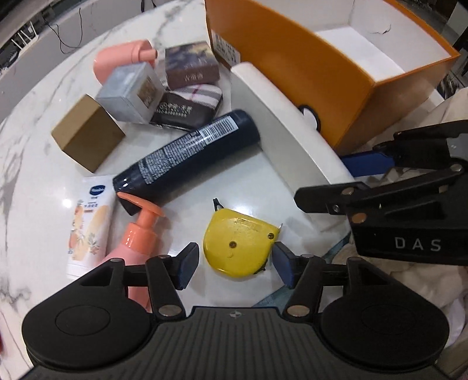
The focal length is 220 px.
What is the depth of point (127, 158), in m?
0.211
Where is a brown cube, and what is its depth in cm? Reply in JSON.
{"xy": [88, 133], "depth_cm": 17.2}
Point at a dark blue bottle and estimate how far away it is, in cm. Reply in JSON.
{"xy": [187, 158], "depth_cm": 17.4}
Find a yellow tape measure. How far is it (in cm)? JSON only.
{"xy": [238, 248], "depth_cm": 15.9}
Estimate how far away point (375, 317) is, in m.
0.048
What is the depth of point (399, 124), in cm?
21.1
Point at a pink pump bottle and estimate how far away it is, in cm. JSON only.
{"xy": [140, 237], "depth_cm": 15.5}
